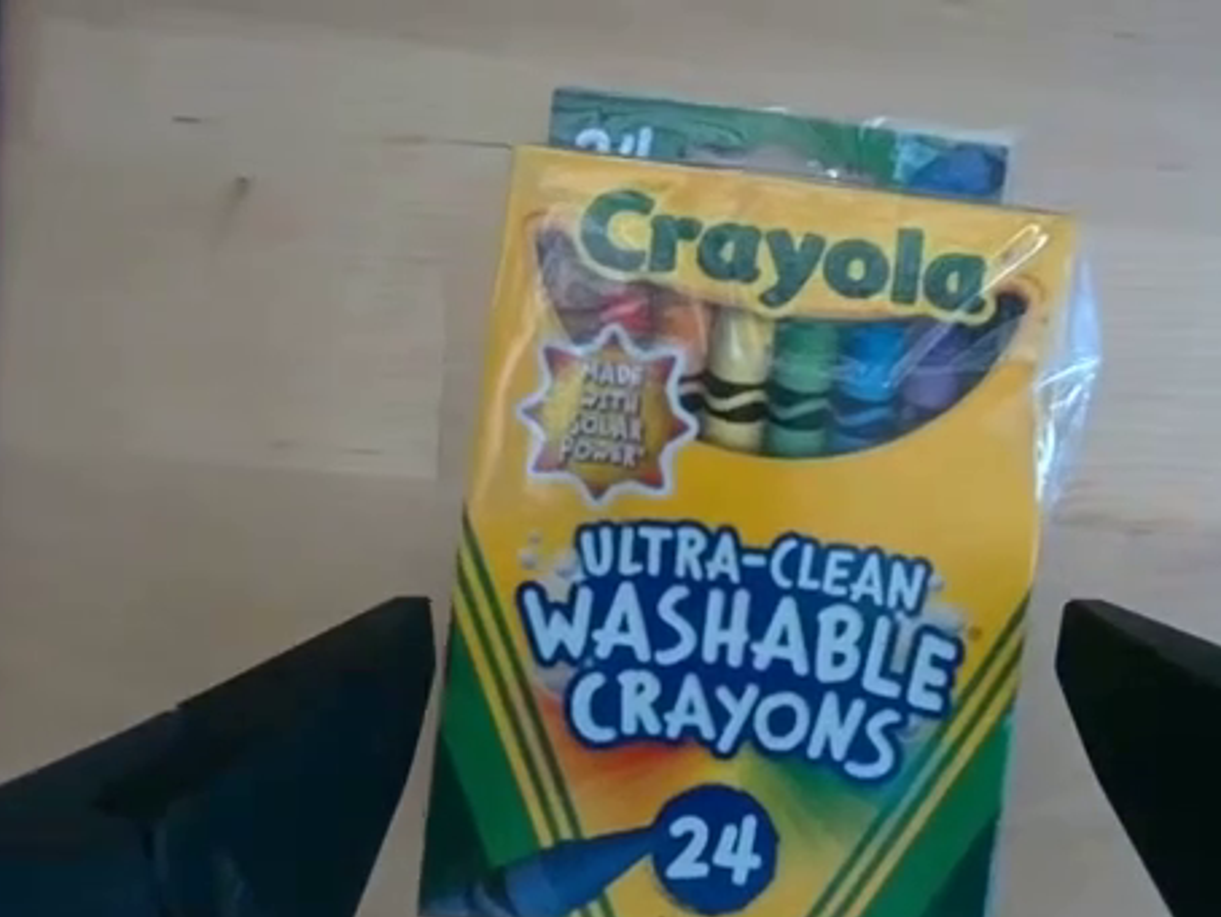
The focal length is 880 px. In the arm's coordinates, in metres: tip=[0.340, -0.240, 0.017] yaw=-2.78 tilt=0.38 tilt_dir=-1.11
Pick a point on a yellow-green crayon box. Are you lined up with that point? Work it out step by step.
Yellow-green crayon box: pixel (751, 552)
Going straight down, the gripper lands at: (754, 630)
Error right in the picture: about -0.001 m
Error up in the picture: about 0.010 m
Picture right, in the arm's axes = (cos(yaw), sin(yaw)) = (cos(-2.78), sin(-2.78)) = (-0.935, -0.354)
Picture up, in the arm's axes = (-sin(yaw), cos(yaw)) = (0.354, -0.935)
Move = error right * picture right + error up * picture up = -0.001 * (-0.935, -0.354) + 0.010 * (0.354, -0.935) = (0.004, -0.009) m
New position = tip + move = (0.340, -0.240) + (0.004, -0.009) = (0.344, -0.249) m
Distance to move = sqrt(0.004^2 + (-0.009)^2) = 0.010 m
Lined up (within 0.02 m)? 0.010 < 0.02, so yes
